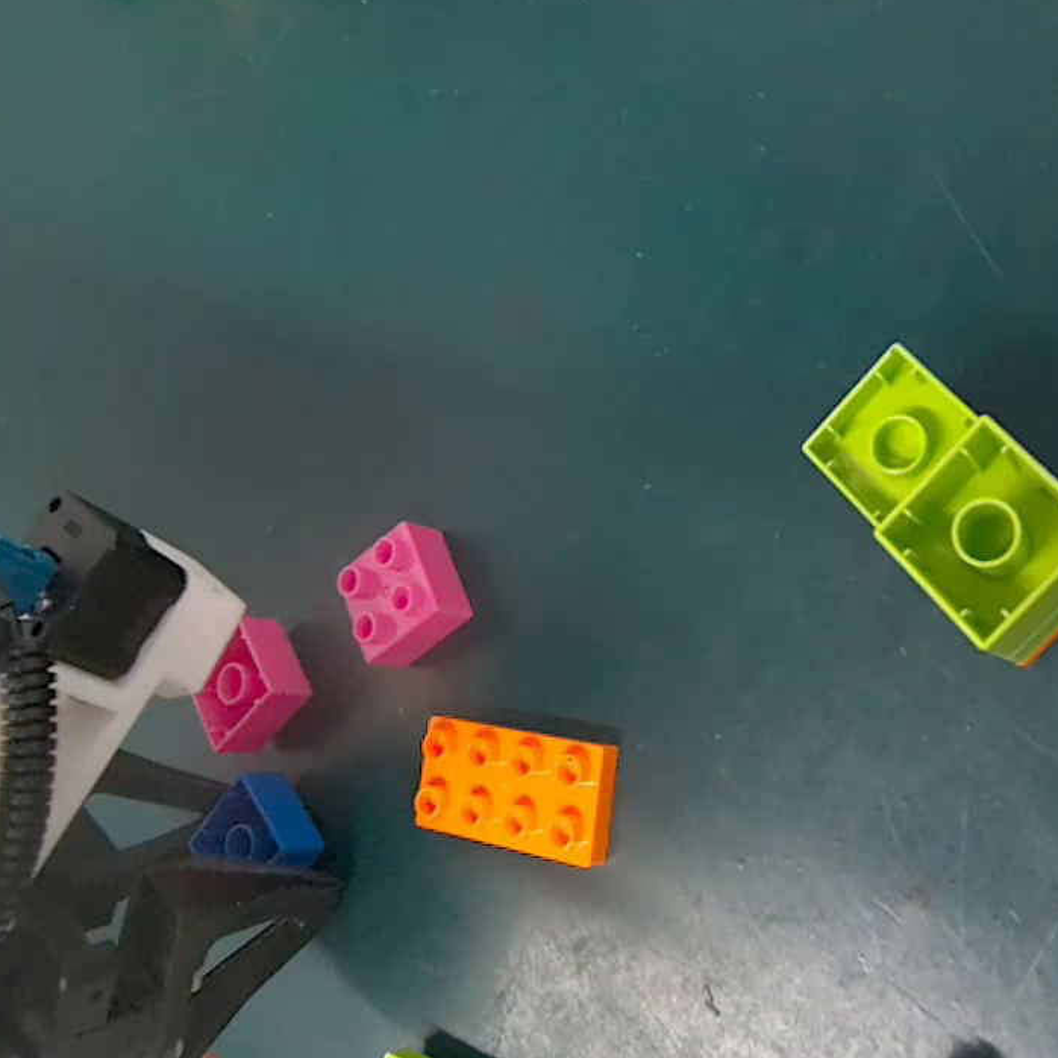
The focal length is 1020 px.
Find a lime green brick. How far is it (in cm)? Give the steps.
Location: (899, 420)
Edge pixels: (847, 396), (929, 473)
Size in pixels = sqrt((929 - 847)**2 + (473 - 396)**2) = 112 px
Physical size ~ 2.7 cm
Distance from the camera = focal length * physical size / size in pixels = 1020 * 2.7 / 112 = 24.6 cm
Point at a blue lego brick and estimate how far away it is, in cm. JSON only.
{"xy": [282, 831], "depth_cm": 33.6}
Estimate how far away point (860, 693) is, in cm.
27.1
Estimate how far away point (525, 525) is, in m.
0.331
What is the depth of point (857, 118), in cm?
30.2
